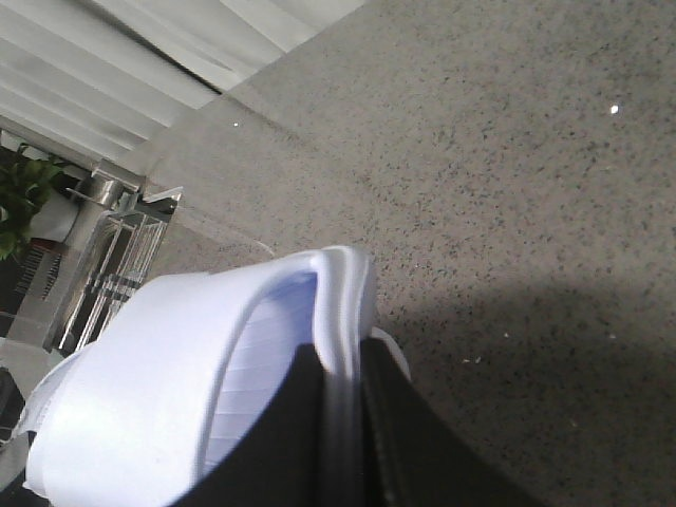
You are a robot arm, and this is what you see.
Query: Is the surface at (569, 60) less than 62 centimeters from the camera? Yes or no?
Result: yes
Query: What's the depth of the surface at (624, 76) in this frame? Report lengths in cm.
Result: 28.1 centimeters
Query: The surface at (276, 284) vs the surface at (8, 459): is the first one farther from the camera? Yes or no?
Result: no
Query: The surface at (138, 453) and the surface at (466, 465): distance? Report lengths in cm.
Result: 10.2 centimeters
